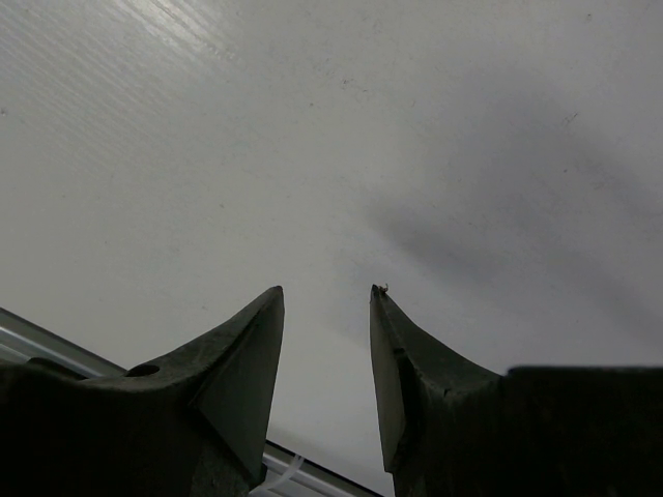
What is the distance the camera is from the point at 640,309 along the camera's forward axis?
0.225m

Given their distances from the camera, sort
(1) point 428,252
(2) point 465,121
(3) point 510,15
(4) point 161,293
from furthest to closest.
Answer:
(4) point 161,293, (1) point 428,252, (2) point 465,121, (3) point 510,15

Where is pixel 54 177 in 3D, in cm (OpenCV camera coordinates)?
(-14.8, -3.6, 20.9)

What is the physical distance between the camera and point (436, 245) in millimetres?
213

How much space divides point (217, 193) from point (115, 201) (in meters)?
0.057

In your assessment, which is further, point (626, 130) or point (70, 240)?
point (70, 240)

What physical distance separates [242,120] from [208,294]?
4.32 inches

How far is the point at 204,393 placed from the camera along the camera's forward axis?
0.224 ft

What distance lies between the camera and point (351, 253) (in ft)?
0.721

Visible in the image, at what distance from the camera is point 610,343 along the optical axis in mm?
240

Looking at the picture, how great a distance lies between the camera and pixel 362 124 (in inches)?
7.16

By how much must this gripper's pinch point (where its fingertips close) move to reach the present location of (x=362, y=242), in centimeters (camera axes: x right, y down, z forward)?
(1.7, -2.0, 6.7)

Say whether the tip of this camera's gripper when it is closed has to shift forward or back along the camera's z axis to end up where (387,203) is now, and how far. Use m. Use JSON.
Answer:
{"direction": "forward", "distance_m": 0.053}

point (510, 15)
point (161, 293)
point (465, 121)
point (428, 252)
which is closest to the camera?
point (510, 15)

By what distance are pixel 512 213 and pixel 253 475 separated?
0.532 feet

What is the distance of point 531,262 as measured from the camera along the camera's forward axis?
0.214 metres

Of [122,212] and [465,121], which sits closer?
[465,121]

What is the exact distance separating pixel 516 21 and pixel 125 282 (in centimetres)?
24.1

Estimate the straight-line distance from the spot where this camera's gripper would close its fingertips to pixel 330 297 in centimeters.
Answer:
8.9

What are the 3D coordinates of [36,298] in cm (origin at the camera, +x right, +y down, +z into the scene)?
(-19.3, 3.3, 25.7)

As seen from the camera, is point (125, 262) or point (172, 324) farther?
point (172, 324)

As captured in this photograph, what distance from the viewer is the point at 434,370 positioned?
0.249 feet

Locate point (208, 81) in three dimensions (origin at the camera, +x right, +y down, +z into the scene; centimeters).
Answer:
(-5.7, -7.2, 17.7)

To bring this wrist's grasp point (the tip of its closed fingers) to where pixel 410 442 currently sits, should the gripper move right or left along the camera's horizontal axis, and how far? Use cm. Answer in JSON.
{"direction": "right", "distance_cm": 1.7}

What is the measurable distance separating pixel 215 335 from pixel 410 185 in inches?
5.02

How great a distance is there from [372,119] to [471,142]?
46mm

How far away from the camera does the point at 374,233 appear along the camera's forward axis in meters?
0.212
